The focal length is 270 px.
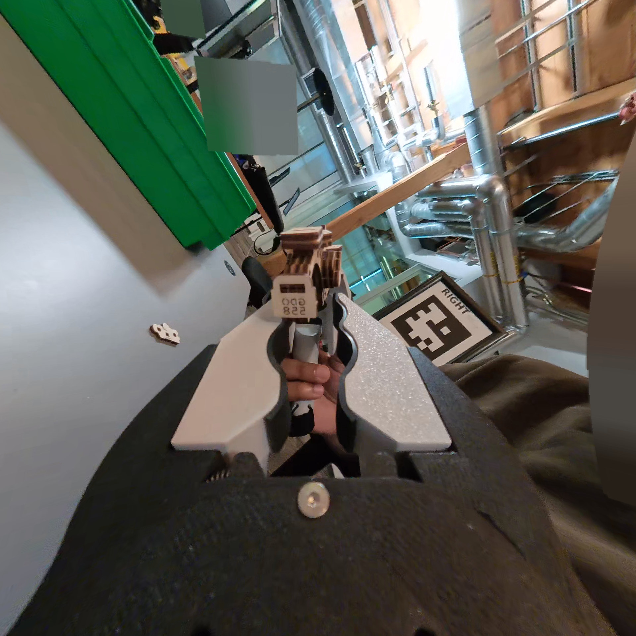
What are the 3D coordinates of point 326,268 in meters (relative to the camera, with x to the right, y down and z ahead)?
(0.004, -0.022, 0.119)

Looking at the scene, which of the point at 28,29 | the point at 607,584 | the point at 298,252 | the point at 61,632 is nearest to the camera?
the point at 61,632

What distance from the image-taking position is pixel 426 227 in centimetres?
365.4

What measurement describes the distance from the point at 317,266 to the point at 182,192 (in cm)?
29.0

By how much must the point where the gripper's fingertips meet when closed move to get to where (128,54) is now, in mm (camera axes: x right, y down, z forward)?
(-184, -243, 107)

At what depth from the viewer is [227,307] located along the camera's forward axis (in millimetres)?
378

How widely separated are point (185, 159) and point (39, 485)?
1.052ft

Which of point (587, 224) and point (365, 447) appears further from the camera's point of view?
point (587, 224)

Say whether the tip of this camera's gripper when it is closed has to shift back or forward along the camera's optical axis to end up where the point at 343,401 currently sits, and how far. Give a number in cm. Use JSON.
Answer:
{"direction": "back", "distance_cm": 7.8}

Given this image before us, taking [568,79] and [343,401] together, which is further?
[568,79]

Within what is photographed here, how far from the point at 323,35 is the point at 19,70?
550.9 cm

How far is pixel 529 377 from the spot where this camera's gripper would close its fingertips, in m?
0.27

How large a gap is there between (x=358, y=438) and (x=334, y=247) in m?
0.08

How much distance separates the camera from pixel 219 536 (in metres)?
0.04

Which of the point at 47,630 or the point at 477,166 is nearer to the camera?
the point at 47,630

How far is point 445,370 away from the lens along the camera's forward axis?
1.188 ft

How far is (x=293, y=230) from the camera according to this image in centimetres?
11.2

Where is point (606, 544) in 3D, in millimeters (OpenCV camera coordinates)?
(173, 136, 160)

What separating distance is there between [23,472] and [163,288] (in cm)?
18.0

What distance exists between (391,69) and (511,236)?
2.95m

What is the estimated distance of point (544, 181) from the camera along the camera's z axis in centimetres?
272.9

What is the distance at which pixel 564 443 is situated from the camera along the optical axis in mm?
220

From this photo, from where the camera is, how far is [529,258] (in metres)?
2.75

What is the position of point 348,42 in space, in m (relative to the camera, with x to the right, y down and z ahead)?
(0.410, -3.732, 3.611)

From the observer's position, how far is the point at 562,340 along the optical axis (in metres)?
2.62

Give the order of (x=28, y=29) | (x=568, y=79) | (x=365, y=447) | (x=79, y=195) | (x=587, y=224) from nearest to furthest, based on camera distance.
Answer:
(x=365, y=447) < (x=79, y=195) < (x=28, y=29) < (x=587, y=224) < (x=568, y=79)

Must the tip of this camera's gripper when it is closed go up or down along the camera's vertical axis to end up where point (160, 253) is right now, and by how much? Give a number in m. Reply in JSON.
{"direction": "up", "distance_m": 0.054}
